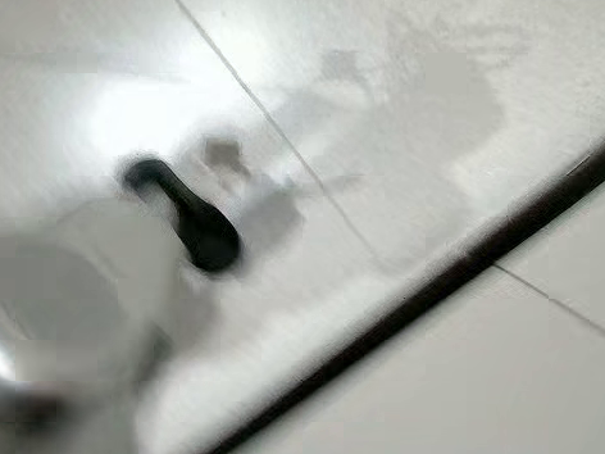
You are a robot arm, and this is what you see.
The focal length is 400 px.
Tell me the distance between the camera and the point at (219, 113). Use inches. Roughly is fine. Spell it out.
=> eleven inches
Camera-wise, the point at (40, 164) or the point at (549, 300), which is closer?
=> the point at (40, 164)
Find the distance between the point at (31, 8) and the camera. Use inches. Roughly is fine. Spell it out.
=> nine inches
What is the Euclidean distance between the point at (219, 113) and the point at (40, 164) in inches? Roughly is fine. Spell it out.
=> five inches
Estimate the distance from the camera to the point at (354, 39). Use inches. Roughly is fine. Spell it out.
=> eleven inches
Distance of the point at (258, 252) relative to the point at (418, 17) in inches? Roughly is fine. Spell it out.
=> eight inches
Estimate, in the real 3D scene, the distance from the point at (31, 8) to the point at (549, 300). Use inches. Roughly is fine. Spell it out.
=> seventeen inches
